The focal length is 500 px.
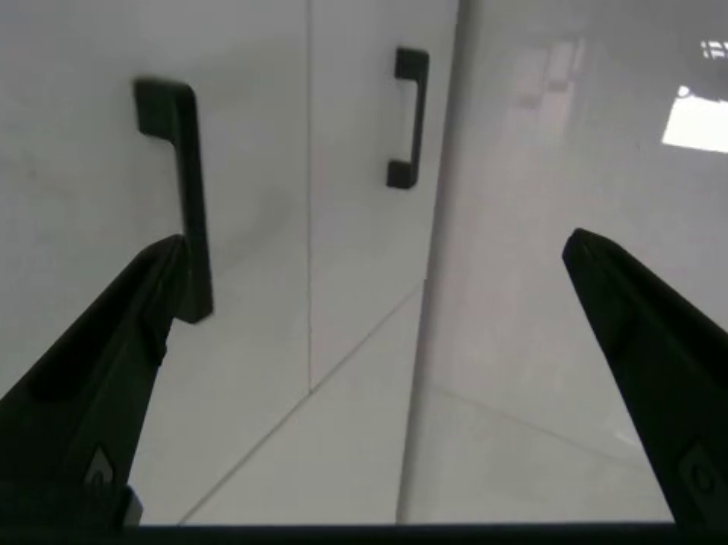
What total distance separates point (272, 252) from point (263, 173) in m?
0.044

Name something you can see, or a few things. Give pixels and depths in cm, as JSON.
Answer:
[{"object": "black bar handle", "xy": [192, 198], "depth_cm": 19.0}]

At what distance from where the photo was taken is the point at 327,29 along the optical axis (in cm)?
24.0

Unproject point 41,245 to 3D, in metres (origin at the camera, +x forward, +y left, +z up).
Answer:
(0.161, 0.108, 0.009)

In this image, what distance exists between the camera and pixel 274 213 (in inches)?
9.87

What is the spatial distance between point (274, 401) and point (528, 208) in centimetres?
35.8

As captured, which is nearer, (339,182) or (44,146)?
(44,146)

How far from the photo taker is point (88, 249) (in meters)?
0.175

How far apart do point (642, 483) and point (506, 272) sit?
0.292 meters

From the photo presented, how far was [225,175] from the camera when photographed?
21.5 centimetres

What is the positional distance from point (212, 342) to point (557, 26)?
424 mm

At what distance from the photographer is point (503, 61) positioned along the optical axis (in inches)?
19.64

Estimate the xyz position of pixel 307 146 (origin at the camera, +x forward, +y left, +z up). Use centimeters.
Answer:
(25.3, 2.9, 6.4)

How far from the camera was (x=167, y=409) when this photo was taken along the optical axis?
0.230 m

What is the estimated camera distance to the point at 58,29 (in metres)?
0.147

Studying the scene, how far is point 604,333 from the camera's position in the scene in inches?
4.43

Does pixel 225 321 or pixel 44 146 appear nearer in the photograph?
pixel 44 146

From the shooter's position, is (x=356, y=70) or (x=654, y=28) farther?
(x=654, y=28)
